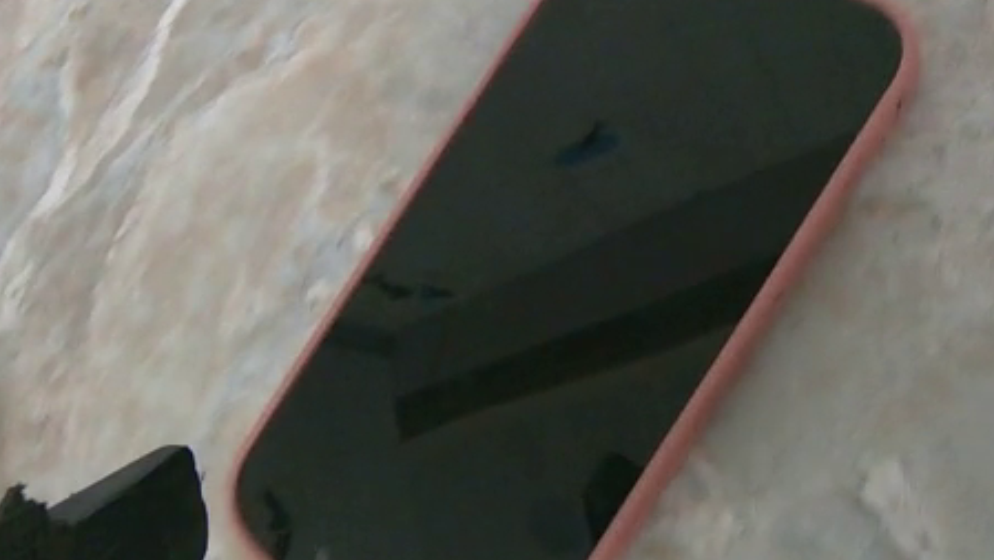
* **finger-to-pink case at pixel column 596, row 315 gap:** 0.059 m
